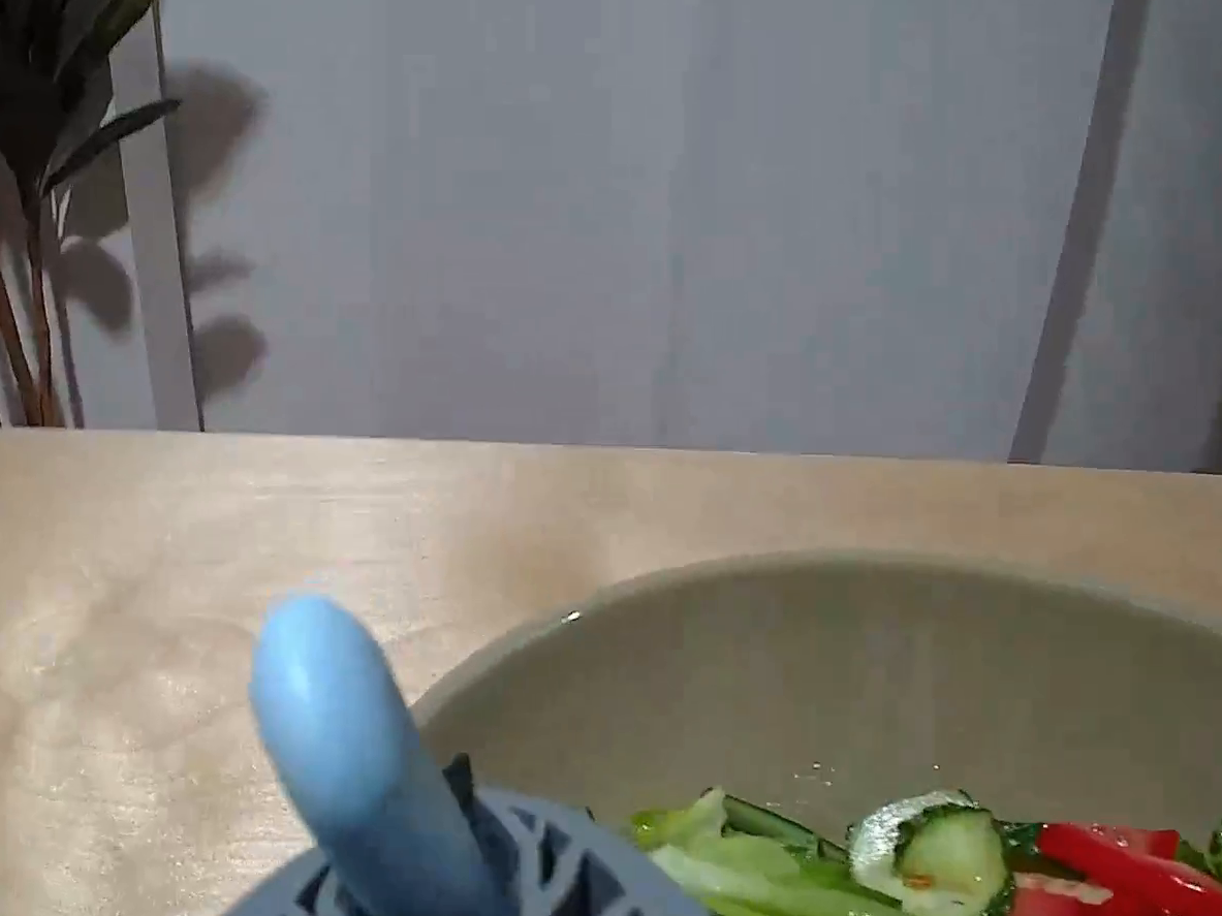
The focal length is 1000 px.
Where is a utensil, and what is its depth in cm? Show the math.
Pixel: (380, 811)
Edge pixels: (324, 852), (443, 773)
Span in pixels = sqrt((443 - 324)**2 + (852 - 773)**2) = 143 px
Actual span ~ 1.3 cm
Depth = focal length * actual span / span in pixels = 1000 * 1.3 / 143 = 9.1 cm
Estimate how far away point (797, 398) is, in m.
1.47
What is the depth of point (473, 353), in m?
1.61
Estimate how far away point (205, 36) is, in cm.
140.6
